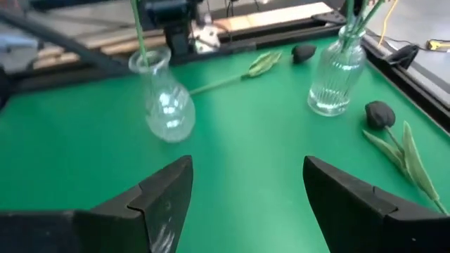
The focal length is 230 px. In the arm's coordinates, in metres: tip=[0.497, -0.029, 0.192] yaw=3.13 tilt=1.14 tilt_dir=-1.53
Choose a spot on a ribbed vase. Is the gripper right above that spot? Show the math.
Ribbed vase: at (336, 70)
Spot straight below the gripper: below the picture
Error right in the picture ≈ 0.131 m
Error up in the picture ≈ 0.217 m
Picture right, in the arm's axes = (cos(yaw), sin(yaw)) = (cos(3.13), sin(3.13)) = (-1.000, 0.012)
Picture up, in the arm's axes = (-sin(yaw), cos(yaw)) = (-0.012, -1.000)
Move = error right × picture right + error up × picture up = 0.131 × (-1.000, 0.012) + 0.217 × (-0.012, -1.000) = (-0.134, -0.215) m
Goal = tip + move = (0.497, -0.029) + (-0.134, -0.215) = (0.363, -0.244) m
Length of the move = √((-0.134)² + (-0.215)²) = 0.253 m
Lined up (within 0.02 m)? 0.253 ≥ 0.02, so no
